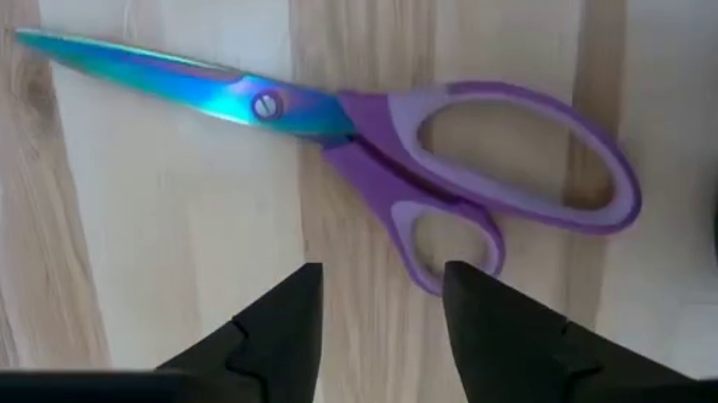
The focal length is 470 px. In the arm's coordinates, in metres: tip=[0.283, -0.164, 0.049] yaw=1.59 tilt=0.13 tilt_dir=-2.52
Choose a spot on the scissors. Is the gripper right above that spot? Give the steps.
Scissors: at (356, 135)
Spot straight below the gripper: (385, 224)
Gap right in the image ≈ -0.009 m
Gap up in the image ≈ 0.030 m
Image right, in the arm's axes = (cos(yaw), sin(yaw)) = (cos(1.59), sin(1.59)) = (-0.019, 1.000)
Image up, in the arm's axes = (-sin(yaw), cos(yaw)) = (-1.000, -0.019)
Move = gap right × image right + gap up × image up = -0.009 × (-0.019, 1.000) + 0.030 × (-1.000, -0.019) = (-0.030, -0.010) m
Goal = tip + move = (0.283, -0.164) + (-0.030, -0.010) = (0.253, -0.174) m
Length of the move = √((-0.030)² + (-0.010)²) = 0.032 m
Lined up (within 0.02 m)? 0.032 ≥ 0.02, so no
